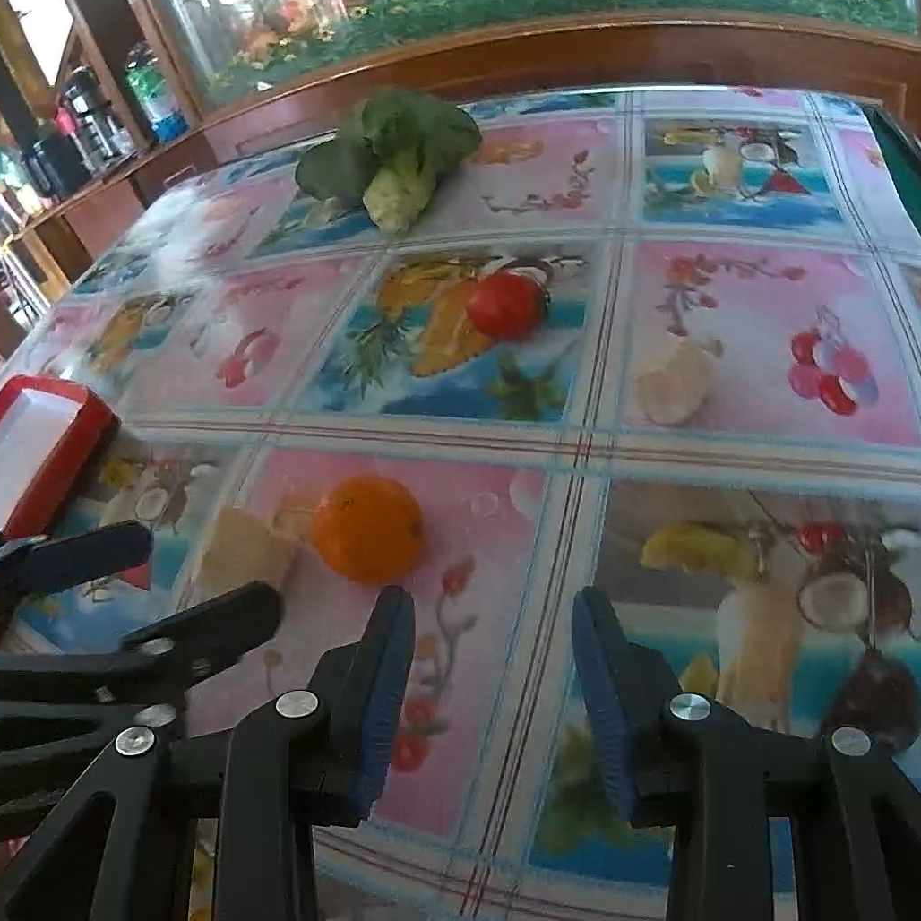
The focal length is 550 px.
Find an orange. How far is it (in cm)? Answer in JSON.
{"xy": [368, 529], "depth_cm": 16.4}
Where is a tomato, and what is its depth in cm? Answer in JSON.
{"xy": [505, 305], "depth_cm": 22.1}
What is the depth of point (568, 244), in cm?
27.3
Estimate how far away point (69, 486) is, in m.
0.246
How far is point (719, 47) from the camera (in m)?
0.760
